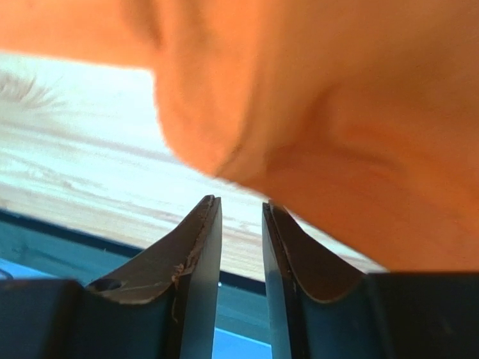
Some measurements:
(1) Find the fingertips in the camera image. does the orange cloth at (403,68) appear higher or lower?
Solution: higher
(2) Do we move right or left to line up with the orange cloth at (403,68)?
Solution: right
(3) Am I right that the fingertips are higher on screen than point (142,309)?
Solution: yes
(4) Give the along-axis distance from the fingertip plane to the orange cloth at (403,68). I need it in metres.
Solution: 0.011
